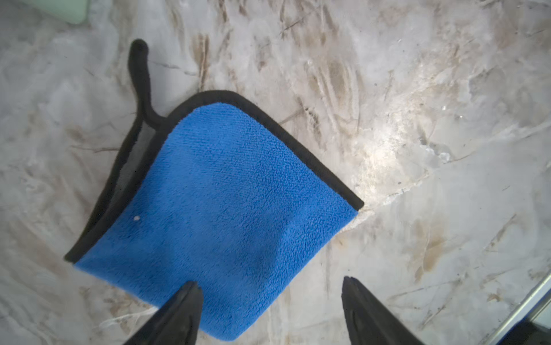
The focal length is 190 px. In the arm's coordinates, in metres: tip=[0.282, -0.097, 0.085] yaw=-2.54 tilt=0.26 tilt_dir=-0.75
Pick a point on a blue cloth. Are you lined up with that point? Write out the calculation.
Blue cloth: pixel (236, 210)
Spot straight below the gripper: (277, 231)
Gap right in the picture ≈ -0.030 m
Gap up in the picture ≈ 0.016 m
Picture right, in the arm's axes = (cos(yaw), sin(yaw)) = (cos(-2.54), sin(-2.54)) = (-0.824, -0.566)
Picture up, in the arm's axes = (-sin(yaw), cos(yaw)) = (0.566, -0.824)
Move = gap right × picture right + gap up × picture up = -0.030 × (-0.824, -0.566) + 0.016 × (0.566, -0.824) = (0.034, 0.004) m
New position = tip + move = (0.282, -0.097) + (0.034, 0.004) = (0.316, -0.093) m
Length of the move = √(0.034² + 0.004²) = 0.034 m
Lined up (within 0.02 m)? 0.034 ≥ 0.02, so no
